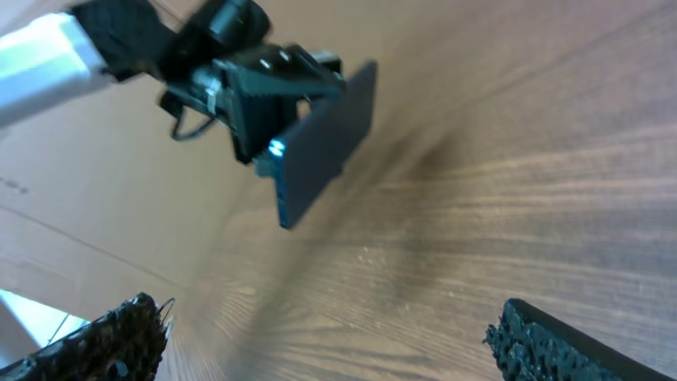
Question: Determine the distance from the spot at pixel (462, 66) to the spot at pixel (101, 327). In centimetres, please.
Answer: Looks like 41.5 cm.

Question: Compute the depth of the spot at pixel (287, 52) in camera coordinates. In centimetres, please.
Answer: Around 27.8 cm.

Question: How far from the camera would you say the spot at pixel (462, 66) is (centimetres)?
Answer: The depth is 39.5 cm.

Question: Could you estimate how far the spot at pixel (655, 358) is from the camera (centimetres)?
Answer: It's 15.0 cm away.

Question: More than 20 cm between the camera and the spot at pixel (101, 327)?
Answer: No

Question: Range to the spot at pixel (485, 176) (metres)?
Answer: I'd say 0.282 m.

